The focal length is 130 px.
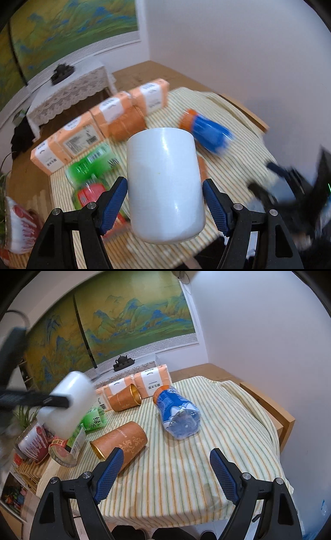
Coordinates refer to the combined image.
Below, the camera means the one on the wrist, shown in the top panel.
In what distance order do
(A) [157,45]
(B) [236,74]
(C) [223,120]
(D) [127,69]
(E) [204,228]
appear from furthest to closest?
1. (D) [127,69]
2. (A) [157,45]
3. (B) [236,74]
4. (C) [223,120]
5. (E) [204,228]

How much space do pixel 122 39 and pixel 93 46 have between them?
0.367m

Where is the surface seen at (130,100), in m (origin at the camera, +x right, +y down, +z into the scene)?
(-0.093, -0.093, 0.342)

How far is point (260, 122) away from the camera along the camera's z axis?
1.327ft

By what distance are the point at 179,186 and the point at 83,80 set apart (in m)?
0.979

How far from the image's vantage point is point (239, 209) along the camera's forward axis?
0.062 m

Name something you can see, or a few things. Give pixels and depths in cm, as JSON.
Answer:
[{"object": "plain white cup", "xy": [164, 182], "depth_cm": 9.4}]

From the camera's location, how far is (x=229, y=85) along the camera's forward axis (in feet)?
2.989

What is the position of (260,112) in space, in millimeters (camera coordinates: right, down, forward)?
(683, -172, 776)

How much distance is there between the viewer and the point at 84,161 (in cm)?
23.7

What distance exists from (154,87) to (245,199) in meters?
0.364

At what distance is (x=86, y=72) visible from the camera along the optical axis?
0.763m

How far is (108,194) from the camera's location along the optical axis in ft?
0.266

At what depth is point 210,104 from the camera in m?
0.431

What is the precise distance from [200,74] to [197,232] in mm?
1243

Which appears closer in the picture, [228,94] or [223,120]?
[223,120]

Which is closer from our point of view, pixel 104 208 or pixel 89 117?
pixel 104 208

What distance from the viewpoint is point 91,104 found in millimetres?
1044
